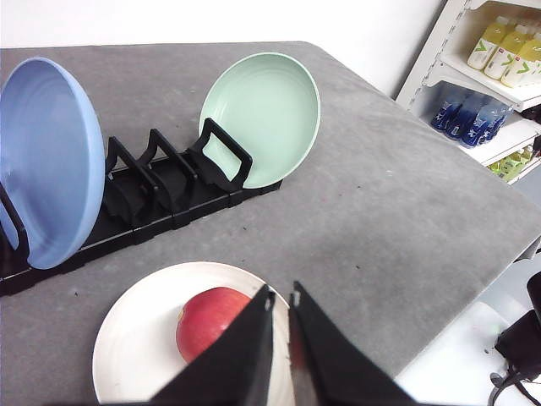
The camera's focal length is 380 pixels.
the shelf at x=478, y=74 observed depth: 153.0 cm
the spot at pixel x=527, y=99 depth (from camera): 142.9 cm
range to the spot at pixel x=30, y=327: 36.5 cm
viewer distance to the spot at pixel x=250, y=333: 9.2 cm
